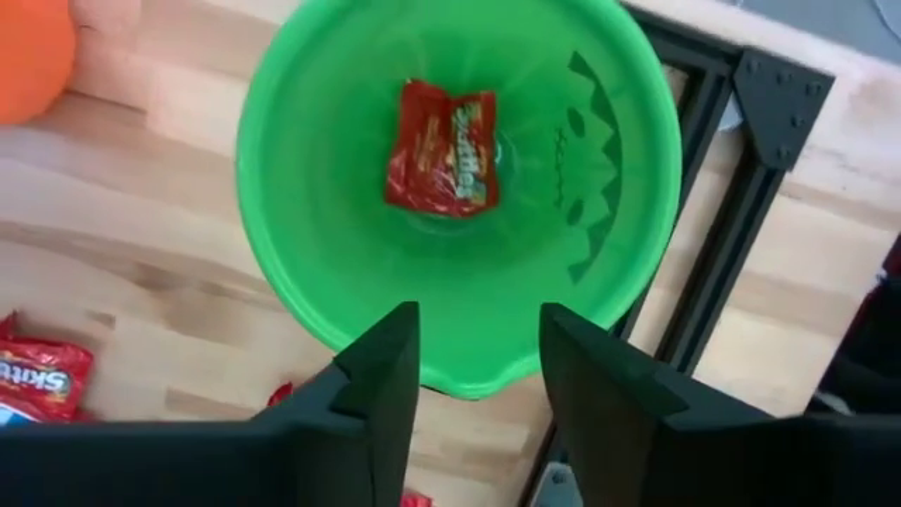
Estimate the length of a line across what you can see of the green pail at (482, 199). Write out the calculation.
Real size: about 16.8 cm
Edge pixels: (238, 199), (679, 199)
Size in pixels = 679 - 238 = 441 px
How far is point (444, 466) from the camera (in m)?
0.354
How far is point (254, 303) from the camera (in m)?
0.322
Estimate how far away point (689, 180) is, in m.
0.292
